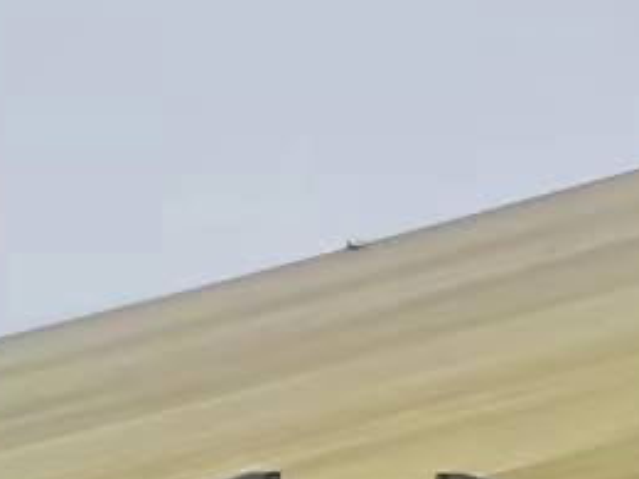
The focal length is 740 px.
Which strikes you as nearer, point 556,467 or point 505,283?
point 556,467

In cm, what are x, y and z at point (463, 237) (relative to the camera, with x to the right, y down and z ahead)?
(12.8, -0.1, 67.7)

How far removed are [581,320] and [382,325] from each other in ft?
0.43

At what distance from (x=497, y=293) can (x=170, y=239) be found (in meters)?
0.34

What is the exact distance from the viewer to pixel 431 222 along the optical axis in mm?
734

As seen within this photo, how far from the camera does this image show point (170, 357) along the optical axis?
546 mm

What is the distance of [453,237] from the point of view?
0.68 metres

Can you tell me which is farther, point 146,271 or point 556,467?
point 146,271

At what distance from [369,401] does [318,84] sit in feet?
1.24

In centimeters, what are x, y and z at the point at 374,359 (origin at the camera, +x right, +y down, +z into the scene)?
(3.4, 7.2, 44.6)

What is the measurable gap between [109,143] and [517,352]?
0.44 m

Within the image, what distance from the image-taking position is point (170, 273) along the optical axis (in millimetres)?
733

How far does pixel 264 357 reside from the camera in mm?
497

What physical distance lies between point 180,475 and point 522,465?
6.66 inches

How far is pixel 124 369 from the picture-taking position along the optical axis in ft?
1.79

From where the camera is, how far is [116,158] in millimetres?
709

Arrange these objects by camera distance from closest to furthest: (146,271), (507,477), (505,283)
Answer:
(507,477), (505,283), (146,271)

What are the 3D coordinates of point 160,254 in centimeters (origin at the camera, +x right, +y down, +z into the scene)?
(-15.1, 1.5, 72.9)

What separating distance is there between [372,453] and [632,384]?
0.13m

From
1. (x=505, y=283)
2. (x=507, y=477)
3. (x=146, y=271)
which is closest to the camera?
(x=507, y=477)

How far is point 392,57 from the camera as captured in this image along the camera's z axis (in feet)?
2.29

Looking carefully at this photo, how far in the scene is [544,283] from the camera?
1.675ft
